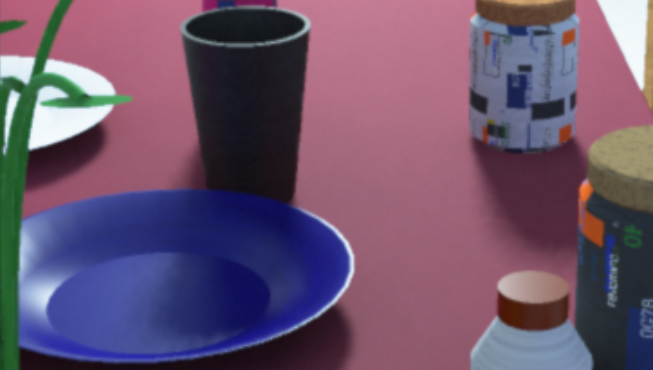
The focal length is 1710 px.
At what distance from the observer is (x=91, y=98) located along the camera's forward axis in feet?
1.45

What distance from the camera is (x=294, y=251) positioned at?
3.212ft

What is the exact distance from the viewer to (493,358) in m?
0.71

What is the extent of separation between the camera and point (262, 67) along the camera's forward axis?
1020 millimetres

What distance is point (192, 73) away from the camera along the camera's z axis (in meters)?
1.04

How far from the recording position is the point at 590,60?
131.9 cm

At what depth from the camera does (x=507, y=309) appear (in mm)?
709

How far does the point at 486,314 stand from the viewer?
3.058ft

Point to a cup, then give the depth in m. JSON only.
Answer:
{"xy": [248, 96], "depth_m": 1.027}
